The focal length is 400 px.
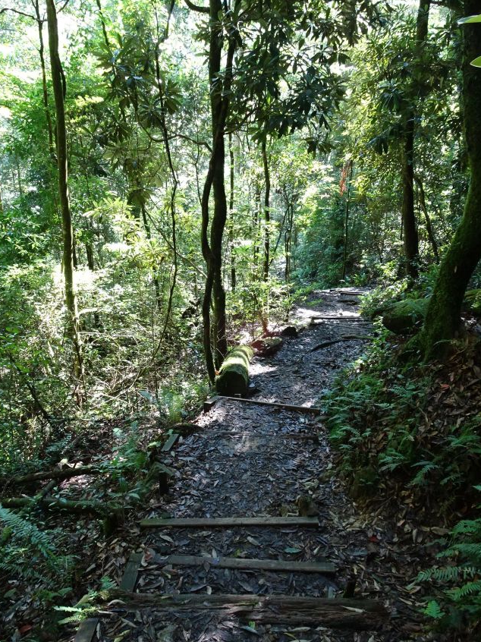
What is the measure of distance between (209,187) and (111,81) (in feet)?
5.99

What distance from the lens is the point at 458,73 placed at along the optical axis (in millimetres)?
5637

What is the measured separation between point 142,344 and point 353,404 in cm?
493

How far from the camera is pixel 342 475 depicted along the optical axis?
13.7 ft

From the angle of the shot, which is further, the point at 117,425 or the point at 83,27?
the point at 83,27

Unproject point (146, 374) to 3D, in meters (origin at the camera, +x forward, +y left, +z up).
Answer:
(7.78, 1.86, -1.07)

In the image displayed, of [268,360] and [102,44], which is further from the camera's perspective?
[268,360]

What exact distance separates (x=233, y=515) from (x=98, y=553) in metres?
1.22

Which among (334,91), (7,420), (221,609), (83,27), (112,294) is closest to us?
(221,609)

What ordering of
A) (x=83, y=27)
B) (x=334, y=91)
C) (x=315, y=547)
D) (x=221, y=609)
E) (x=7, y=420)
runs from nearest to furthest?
(x=221, y=609)
(x=315, y=547)
(x=334, y=91)
(x=7, y=420)
(x=83, y=27)

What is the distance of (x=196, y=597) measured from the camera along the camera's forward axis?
267 cm

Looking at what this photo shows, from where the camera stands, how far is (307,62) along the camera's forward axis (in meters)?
4.55

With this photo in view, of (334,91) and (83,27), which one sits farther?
(83,27)

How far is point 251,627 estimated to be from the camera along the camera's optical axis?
7.98 feet

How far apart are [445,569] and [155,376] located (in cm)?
556

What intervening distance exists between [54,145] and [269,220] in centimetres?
633

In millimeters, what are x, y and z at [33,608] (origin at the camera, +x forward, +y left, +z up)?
(2872, 1561, -2168)

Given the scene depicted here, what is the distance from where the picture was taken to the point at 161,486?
3.95 meters

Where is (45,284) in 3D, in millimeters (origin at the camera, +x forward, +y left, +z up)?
(8082, 3983, 722)

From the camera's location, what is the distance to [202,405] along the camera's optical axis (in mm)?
6252

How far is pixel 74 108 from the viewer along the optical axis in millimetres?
8915

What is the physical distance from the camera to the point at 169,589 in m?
2.81

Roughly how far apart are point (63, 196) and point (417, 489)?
6747 mm
